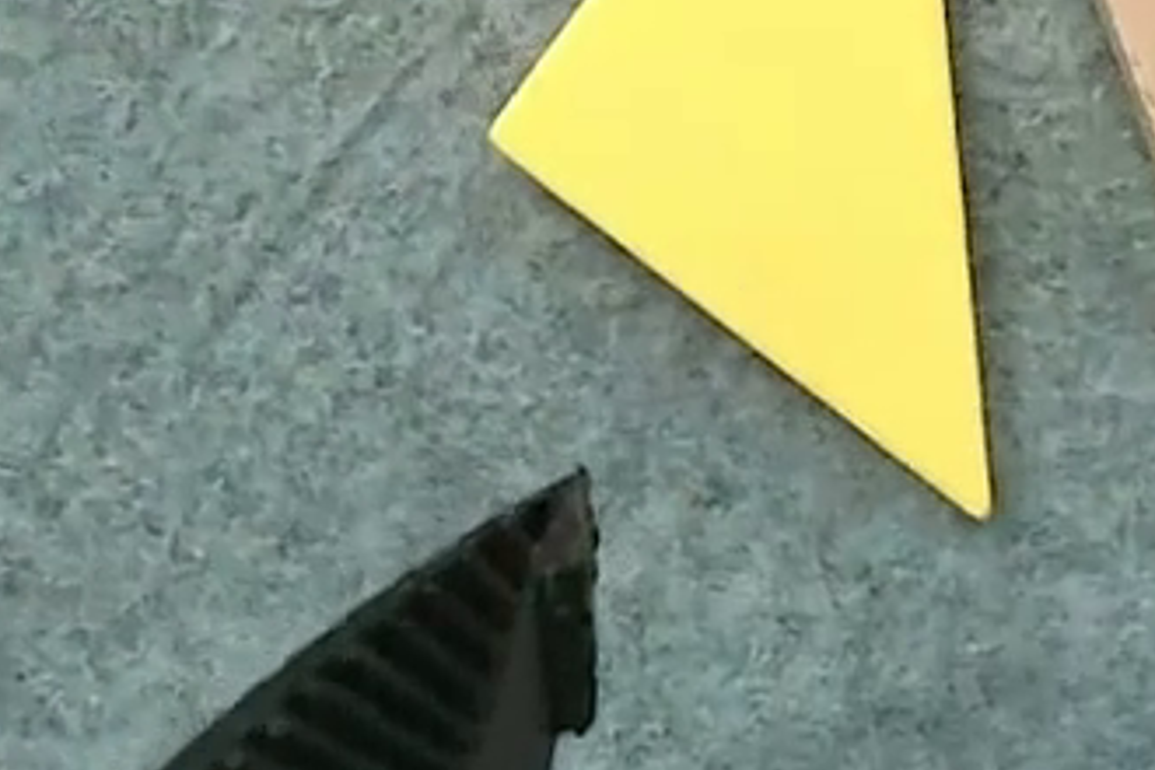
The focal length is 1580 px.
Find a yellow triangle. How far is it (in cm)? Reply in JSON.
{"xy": [740, 106], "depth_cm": 16.5}
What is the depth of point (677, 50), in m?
0.17
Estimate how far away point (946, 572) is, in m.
0.18
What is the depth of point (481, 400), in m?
0.18
